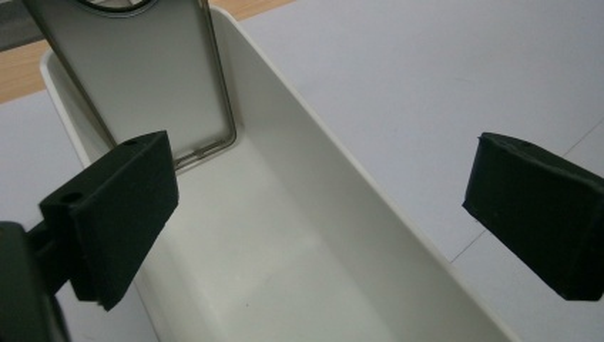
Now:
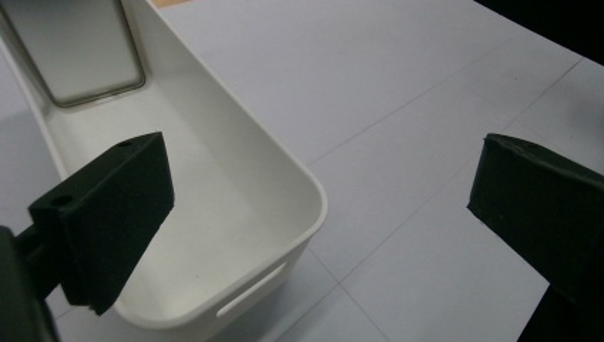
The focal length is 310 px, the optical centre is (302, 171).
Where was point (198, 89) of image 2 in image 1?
[343, 196]
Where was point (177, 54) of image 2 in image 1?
[309, 140]
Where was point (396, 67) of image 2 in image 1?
[540, 99]
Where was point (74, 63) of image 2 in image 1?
[153, 122]
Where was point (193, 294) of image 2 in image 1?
out of view
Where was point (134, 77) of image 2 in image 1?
[222, 129]
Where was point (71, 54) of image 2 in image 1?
[151, 112]
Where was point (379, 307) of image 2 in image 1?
out of view
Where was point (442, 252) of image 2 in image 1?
out of view
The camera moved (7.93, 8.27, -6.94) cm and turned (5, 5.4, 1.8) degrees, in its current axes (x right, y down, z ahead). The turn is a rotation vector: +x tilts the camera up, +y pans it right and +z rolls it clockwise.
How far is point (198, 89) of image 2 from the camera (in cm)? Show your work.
In image 1: (343, 196)
Lens distortion: small
Corrected for the turn = (343, 196) rotated by (-5, -5.4, -1.8) degrees = (315, 222)
Parallax in y = 222 - 89 = 133 px
Pixels from centre = 222 - 171 = 51 px
Depth = (focal length * move down - pixels from centre * move ahead) / parallax = (310 * 8.27 - 51 * (-6.94)) / 133 = (2563.7 - (-353.94)) / 133 = 2917.64 / 133 = 21.9 cm
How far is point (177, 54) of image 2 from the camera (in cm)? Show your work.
In image 1: (309, 140)
Lens distortion: small
Corrected for the turn = (309, 140) rotated by (-5, -5.4, -1.8) degrees = (279, 167)
Parallax in y = 167 - 54 = 113 px
Pixels from centre = 167 - 171 = -4 px
Depth = (focal length * move down - pixels from centre * move ahead) / parallax = (310 * 8.27 - (-4) * (-6.94)) / 113 = (2563.7 - 27.76) / 113 = 2535.94 / 113 = 22.4 cm
